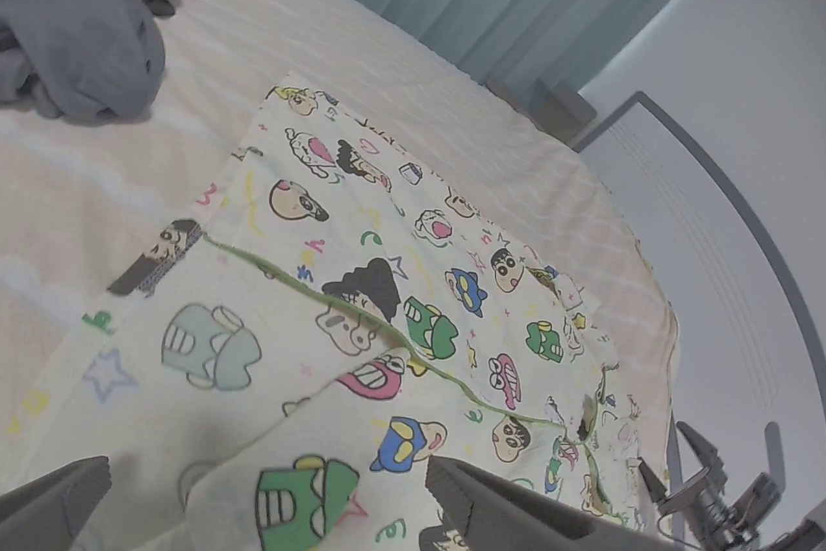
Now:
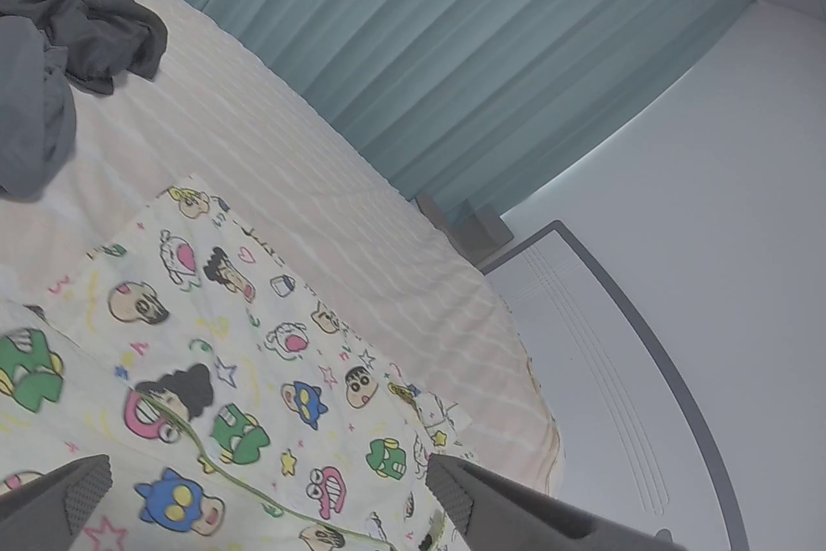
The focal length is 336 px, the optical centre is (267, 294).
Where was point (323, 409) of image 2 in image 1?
[483, 294]
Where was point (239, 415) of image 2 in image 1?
[422, 307]
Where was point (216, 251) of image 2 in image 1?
[342, 144]
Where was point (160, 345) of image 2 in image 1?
[333, 242]
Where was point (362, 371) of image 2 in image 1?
[507, 254]
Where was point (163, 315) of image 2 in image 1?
[323, 211]
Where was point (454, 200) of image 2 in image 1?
[526, 80]
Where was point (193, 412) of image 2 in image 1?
[386, 311]
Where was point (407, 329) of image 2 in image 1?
[524, 212]
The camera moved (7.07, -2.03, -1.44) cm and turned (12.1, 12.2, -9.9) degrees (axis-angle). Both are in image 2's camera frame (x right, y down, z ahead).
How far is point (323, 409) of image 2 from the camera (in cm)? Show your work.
Same point in image 1: (483, 294)
Lens distortion: too large to triangulate
Estimated depth ≈ 30.8 cm
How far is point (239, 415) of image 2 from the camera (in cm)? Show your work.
Same point in image 1: (422, 307)
Lens distortion: too large to triangulate
Estimated depth ≈ 24.1 cm
